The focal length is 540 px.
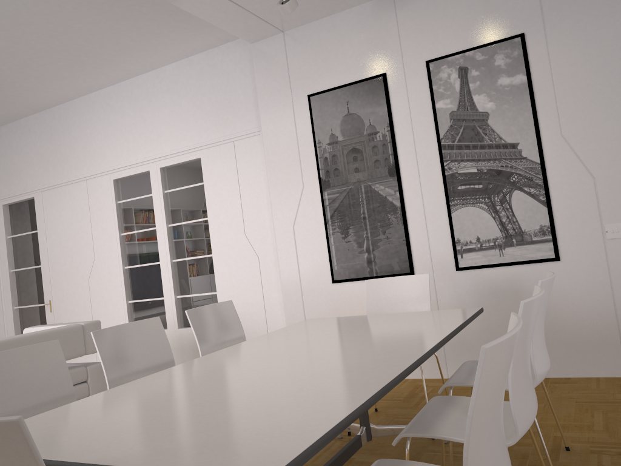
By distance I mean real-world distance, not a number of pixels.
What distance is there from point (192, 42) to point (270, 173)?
1.65 metres

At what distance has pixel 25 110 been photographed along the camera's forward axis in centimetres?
700

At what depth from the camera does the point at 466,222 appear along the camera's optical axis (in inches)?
172

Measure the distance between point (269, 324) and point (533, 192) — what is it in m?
2.83

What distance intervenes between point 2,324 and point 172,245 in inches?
127

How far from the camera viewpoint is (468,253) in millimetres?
4370

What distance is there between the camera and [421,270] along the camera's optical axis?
4.57 meters

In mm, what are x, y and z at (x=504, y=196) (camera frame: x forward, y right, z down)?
(4236, 1531, -196)

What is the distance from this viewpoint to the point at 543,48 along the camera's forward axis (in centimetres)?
411

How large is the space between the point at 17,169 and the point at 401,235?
220 inches

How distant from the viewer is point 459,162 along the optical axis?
4397 millimetres

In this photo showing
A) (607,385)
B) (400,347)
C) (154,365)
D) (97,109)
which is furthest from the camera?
(97,109)

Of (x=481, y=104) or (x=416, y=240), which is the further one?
(x=416, y=240)

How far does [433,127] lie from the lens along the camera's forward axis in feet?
14.8

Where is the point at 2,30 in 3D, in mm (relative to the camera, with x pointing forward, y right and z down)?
(4788, -2746, -1706)

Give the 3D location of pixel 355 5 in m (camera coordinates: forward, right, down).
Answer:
(4.81, 0.40, -1.94)

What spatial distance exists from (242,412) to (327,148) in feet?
11.7

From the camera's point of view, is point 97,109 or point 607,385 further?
point 97,109

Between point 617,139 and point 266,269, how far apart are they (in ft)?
10.8

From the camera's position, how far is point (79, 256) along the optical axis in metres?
6.80

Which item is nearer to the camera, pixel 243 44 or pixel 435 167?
pixel 435 167

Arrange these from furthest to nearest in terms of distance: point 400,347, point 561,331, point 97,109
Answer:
point 97,109
point 561,331
point 400,347

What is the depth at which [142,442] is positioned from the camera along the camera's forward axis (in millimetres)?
1458
